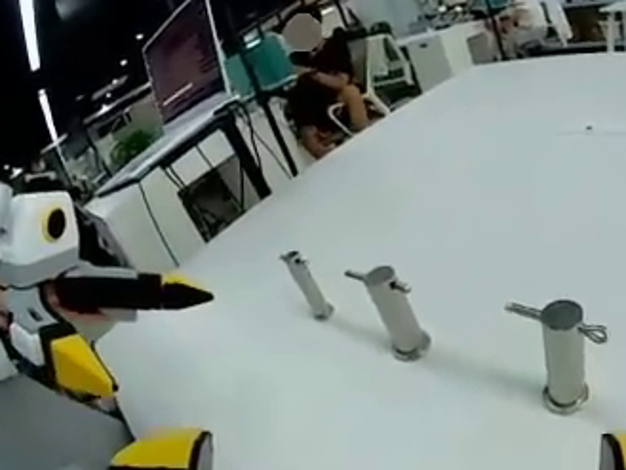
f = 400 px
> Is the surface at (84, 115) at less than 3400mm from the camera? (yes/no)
No.
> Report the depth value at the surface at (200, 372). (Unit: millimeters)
Roughly 347mm.
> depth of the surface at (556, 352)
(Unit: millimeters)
Roughly 151mm.
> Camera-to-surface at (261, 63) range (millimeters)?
Roughly 1865mm.
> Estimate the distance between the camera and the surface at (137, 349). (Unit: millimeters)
Roughly 443mm.
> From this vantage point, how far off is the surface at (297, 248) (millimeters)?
Roughly 473mm.
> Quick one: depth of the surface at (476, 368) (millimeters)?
Roughly 218mm.
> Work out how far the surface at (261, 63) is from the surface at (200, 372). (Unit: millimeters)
Roughly 1806mm.
